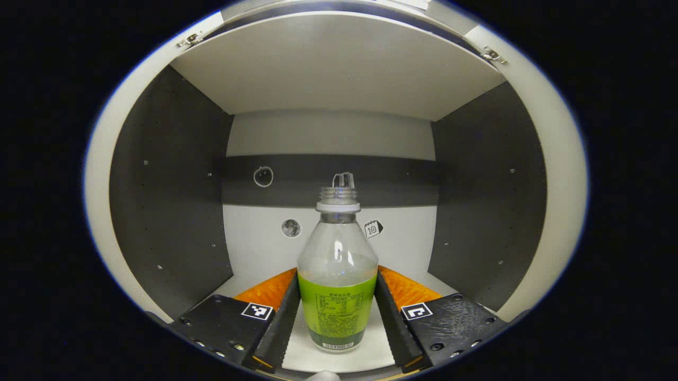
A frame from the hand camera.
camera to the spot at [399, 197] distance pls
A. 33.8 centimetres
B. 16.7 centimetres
A. 33.8 centimetres
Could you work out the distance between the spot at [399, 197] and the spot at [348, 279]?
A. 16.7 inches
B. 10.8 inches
B. 10.8 inches
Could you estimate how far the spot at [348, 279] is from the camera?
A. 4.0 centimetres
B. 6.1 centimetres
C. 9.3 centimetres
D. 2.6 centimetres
C. 9.3 centimetres
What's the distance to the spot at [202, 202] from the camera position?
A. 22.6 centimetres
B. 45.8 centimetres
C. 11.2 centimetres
A. 22.6 centimetres
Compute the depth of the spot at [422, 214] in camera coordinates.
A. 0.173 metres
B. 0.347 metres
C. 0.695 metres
B. 0.347 metres
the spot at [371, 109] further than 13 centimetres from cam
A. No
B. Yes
B. Yes
